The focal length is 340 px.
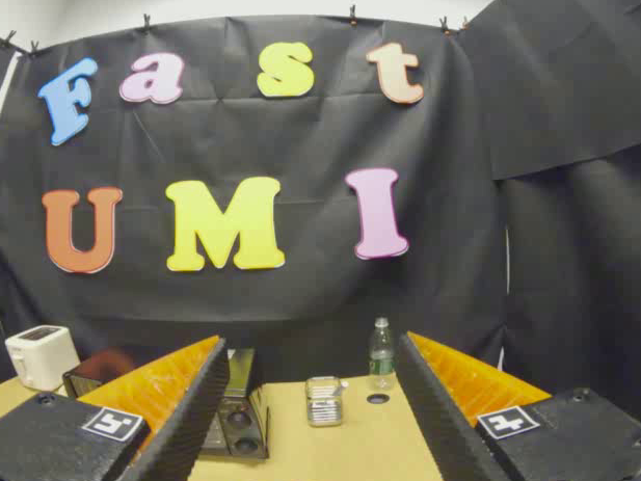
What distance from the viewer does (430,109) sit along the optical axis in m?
1.06

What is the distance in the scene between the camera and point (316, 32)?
107.4 cm

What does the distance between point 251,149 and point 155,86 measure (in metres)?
0.45

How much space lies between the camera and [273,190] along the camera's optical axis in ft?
3.31

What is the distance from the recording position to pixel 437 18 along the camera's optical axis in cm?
118.8

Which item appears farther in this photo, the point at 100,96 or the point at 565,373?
the point at 100,96

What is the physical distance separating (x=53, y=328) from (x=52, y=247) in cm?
31.0

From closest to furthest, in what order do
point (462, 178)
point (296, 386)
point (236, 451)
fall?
1. point (236, 451)
2. point (296, 386)
3. point (462, 178)

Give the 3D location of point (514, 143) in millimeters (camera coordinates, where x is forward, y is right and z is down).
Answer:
(936, 652, -348)

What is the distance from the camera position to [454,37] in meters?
1.12

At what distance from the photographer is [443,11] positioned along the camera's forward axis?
1199 mm

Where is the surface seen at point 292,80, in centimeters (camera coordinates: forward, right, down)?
(105.2, -9.7, -63.6)

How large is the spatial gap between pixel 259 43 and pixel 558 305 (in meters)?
1.43

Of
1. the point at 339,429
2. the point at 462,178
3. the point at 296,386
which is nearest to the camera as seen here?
the point at 339,429

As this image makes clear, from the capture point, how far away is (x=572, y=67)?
626 millimetres

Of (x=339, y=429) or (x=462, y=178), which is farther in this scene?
(x=462, y=178)

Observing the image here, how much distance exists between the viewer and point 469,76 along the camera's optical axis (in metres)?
1.09

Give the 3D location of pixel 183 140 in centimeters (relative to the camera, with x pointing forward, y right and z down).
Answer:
(97.6, -44.6, -36.0)

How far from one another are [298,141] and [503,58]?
837 millimetres

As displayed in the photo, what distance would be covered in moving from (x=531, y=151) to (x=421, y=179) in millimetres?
388

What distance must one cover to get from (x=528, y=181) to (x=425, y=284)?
0.50 meters

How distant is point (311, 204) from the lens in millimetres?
1016

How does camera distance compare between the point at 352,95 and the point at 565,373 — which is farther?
the point at 352,95
